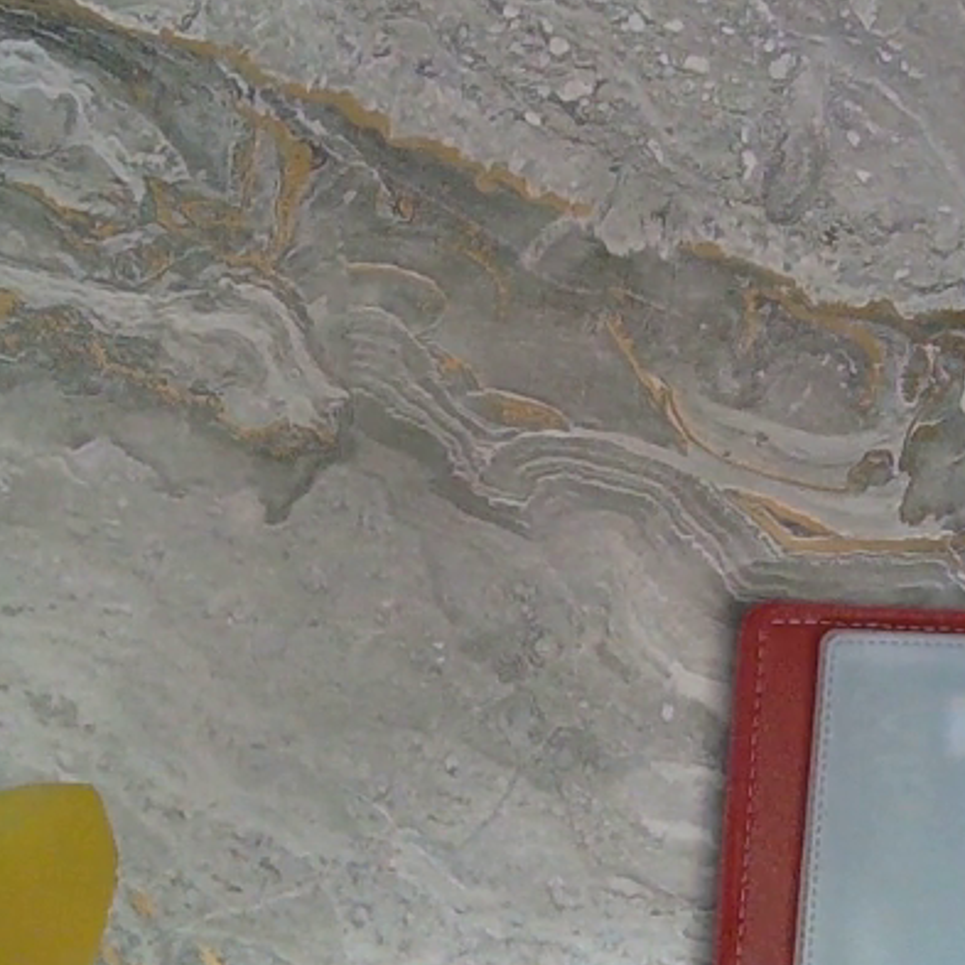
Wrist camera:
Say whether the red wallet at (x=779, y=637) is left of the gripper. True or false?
false
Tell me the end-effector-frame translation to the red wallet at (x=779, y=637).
right: 3.2 cm; down: 2.3 cm; forward: 6.7 cm
